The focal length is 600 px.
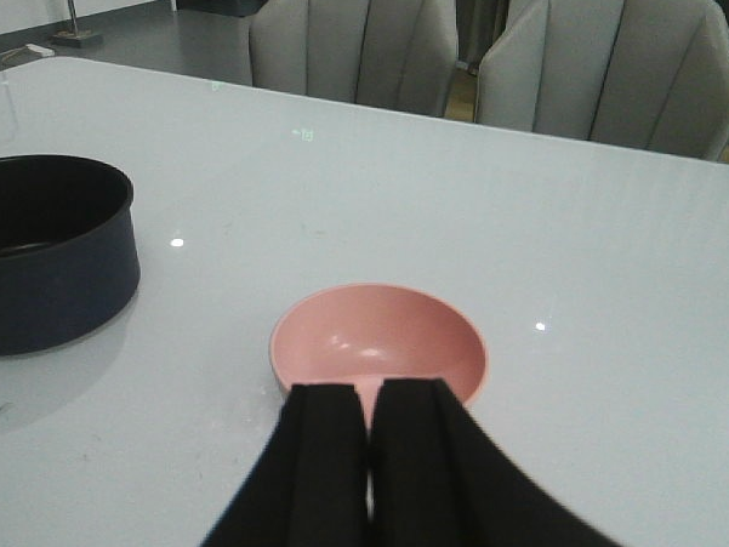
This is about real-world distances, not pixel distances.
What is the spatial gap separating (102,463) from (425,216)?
39.6 centimetres

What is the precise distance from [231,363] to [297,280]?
115mm

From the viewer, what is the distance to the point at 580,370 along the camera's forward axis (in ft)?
1.472

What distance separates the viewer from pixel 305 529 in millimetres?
76

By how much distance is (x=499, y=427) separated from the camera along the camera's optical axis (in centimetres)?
39.7

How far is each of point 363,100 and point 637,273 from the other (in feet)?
3.172

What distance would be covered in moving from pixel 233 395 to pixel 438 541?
0.349m

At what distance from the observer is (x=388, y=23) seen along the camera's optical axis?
1320mm

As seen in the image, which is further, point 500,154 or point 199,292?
point 500,154

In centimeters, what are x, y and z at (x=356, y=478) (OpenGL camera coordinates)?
(-0.1, -2.9, -8.6)

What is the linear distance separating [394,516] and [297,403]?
0.096ft

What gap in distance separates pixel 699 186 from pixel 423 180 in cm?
33.7

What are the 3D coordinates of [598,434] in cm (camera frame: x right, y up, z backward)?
(15.3, -10.6, -39.9)

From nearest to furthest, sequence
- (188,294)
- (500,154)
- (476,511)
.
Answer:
(476,511), (188,294), (500,154)

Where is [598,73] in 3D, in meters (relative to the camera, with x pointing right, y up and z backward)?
(0.471, 0.403, -1.213)

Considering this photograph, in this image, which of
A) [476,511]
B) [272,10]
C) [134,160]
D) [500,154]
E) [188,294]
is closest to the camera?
[476,511]

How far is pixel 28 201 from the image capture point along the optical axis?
52.1 cm

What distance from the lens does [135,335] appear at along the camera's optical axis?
17.88 inches

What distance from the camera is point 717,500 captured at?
0.362 metres

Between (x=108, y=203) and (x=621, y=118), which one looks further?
(x=621, y=118)

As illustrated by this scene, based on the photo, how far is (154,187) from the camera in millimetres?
662

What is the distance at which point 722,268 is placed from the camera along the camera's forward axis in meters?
0.583

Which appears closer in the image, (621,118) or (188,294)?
(188,294)
